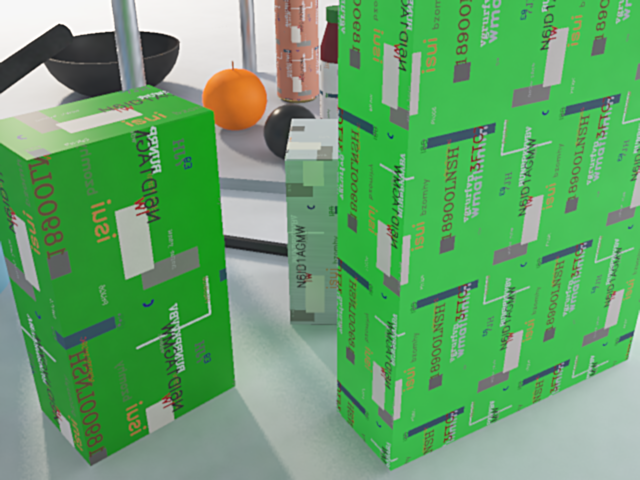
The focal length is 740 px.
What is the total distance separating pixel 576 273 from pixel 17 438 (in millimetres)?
330

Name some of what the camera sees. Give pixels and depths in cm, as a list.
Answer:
- bowl [105, 51]: 106.2 cm

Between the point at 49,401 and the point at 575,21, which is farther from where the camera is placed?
the point at 49,401

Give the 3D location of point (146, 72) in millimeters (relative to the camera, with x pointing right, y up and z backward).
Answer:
(-220, 213, -936)

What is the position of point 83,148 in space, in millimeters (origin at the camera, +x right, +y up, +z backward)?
(-107, 41, -333)

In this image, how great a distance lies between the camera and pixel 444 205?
0.334m

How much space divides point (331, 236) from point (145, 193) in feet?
0.504

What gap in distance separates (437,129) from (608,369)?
24.6 cm

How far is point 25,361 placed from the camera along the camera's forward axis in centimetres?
48.4

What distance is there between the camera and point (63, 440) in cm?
42.0

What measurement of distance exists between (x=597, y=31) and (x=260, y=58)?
867 mm

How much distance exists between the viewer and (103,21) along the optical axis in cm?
140.3

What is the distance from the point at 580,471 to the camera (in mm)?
396

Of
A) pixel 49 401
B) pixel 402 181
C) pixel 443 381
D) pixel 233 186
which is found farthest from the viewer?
pixel 233 186

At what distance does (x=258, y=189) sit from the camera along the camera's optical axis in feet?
2.343

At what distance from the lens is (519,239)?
371mm

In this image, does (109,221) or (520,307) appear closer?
(109,221)

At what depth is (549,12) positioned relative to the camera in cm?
31.8
